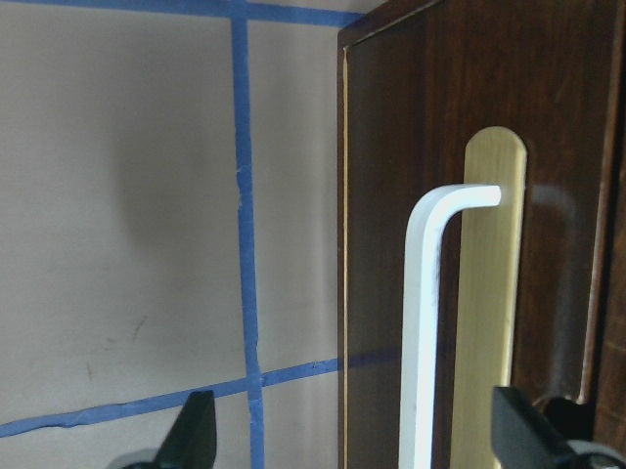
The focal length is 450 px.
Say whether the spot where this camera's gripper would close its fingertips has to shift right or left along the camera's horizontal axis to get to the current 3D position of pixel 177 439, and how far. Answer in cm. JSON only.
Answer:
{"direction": "left", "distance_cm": 4.8}

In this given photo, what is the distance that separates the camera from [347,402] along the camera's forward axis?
32.6 centimetres

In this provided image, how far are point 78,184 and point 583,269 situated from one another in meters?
0.250

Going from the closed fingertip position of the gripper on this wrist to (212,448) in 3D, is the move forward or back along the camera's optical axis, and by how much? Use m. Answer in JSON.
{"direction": "back", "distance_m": 0.019}

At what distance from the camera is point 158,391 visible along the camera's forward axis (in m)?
0.293

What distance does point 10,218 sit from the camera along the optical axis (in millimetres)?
248

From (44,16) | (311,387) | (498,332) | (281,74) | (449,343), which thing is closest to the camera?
(498,332)

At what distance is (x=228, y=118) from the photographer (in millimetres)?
280

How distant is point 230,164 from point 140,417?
0.173 m

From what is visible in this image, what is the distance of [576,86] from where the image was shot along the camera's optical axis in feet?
0.440

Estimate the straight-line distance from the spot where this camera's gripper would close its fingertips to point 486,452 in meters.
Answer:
0.063

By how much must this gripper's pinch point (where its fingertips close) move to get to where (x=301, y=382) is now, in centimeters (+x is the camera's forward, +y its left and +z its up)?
(16.9, 2.2, -4.9)

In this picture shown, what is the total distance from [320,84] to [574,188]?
197 mm

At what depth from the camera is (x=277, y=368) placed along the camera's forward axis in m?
0.320

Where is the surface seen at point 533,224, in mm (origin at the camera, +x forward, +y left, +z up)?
(152, -73, 4)

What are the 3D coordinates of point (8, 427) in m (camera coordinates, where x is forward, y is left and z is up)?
(0.265, 0.181, -0.113)

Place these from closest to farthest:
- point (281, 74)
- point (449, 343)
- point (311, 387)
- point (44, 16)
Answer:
point (449, 343) → point (44, 16) → point (281, 74) → point (311, 387)

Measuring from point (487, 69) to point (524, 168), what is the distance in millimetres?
42

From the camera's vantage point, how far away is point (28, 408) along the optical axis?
267mm

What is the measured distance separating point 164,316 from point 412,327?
0.179 m

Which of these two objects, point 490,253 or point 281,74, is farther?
point 281,74

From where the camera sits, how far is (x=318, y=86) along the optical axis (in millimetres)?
297

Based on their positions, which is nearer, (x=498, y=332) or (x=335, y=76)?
(x=498, y=332)

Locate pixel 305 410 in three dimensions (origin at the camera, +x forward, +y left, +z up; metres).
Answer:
(0.334, 0.007, -0.129)

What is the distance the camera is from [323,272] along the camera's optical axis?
1.051ft

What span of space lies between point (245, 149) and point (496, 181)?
0.555 feet
